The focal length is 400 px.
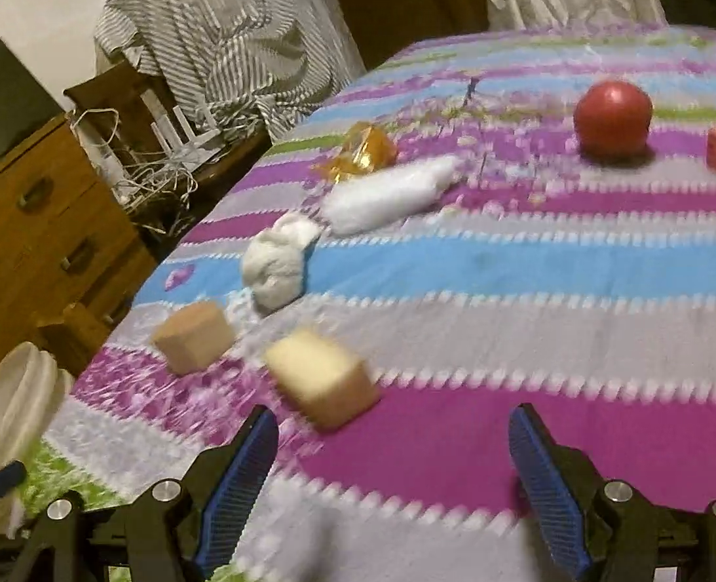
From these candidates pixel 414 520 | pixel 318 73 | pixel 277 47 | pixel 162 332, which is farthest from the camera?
pixel 318 73

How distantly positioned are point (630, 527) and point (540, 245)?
196 millimetres

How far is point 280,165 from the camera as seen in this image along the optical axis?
0.50 metres

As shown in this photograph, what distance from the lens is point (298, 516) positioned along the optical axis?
147 mm

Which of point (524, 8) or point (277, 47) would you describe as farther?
point (277, 47)

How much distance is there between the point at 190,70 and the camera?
1.21 meters

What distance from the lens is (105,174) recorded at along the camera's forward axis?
1.09m

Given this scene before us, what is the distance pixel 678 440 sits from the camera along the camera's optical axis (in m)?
0.11

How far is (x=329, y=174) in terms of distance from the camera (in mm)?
370

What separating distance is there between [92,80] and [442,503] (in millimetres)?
1597

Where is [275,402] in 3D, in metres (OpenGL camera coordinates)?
(-0.043, -0.057, -0.201)

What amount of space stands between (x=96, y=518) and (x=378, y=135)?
1.225 ft

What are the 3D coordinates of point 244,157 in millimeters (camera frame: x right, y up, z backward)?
(-357, 411, -1167)

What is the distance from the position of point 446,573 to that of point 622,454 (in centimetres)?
7.8

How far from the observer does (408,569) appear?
0.380ft

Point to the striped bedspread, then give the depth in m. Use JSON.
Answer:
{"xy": [591, 316], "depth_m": 0.172}

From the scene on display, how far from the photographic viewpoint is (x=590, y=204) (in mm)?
245

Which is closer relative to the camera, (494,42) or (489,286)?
(489,286)
